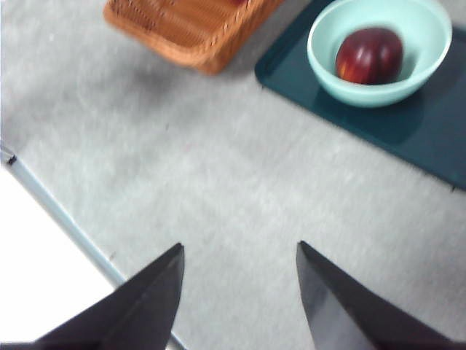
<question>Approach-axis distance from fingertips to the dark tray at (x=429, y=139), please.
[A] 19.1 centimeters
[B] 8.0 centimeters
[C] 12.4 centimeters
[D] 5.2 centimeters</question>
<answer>[A]</answer>
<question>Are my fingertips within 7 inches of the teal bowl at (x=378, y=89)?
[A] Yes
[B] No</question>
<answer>[B]</answer>
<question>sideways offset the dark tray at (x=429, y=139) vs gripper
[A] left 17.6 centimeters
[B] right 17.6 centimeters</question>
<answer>[B]</answer>
